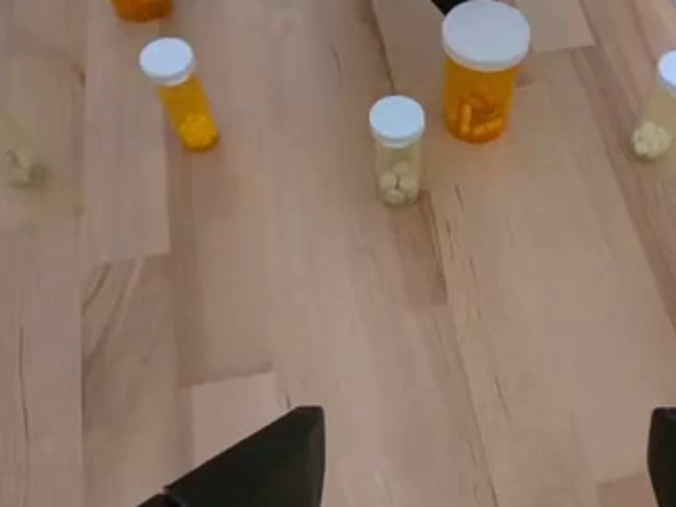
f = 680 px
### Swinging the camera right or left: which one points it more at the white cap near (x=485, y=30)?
right

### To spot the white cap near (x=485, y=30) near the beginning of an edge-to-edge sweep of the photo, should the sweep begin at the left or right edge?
right

